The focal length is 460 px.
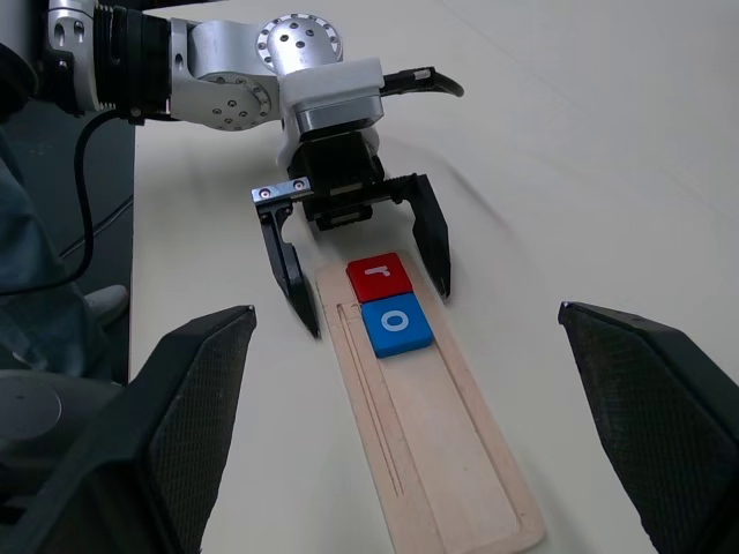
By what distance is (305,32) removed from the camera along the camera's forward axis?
0.274 meters

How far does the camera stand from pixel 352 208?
281 mm

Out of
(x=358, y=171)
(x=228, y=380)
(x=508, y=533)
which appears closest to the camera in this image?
(x=228, y=380)

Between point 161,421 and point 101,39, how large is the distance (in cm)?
27.9

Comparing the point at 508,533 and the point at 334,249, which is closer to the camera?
the point at 508,533

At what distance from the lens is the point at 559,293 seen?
26.4cm

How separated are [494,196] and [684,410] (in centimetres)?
27.1

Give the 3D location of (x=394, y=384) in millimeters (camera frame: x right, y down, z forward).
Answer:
(16, 55, 231)

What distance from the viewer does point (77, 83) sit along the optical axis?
0.261 m

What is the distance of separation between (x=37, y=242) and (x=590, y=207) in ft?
2.844

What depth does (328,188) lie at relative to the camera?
25.7cm

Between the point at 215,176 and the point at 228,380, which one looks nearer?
the point at 228,380

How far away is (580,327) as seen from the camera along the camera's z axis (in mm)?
97

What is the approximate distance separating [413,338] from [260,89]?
17.9 cm

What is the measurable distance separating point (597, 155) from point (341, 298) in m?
0.241

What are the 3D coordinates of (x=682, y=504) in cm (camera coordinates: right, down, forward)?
(4.6, 3.3, 6.5)

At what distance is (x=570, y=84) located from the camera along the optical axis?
16.97 inches

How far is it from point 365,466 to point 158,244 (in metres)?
0.202

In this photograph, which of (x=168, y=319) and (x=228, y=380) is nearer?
(x=228, y=380)

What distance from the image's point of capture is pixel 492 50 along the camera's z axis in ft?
1.585

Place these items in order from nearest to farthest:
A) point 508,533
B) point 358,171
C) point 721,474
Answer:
point 721,474 < point 508,533 < point 358,171

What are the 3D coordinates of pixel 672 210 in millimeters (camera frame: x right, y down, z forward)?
(212, -45, 310)

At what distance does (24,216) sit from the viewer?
30.15 inches
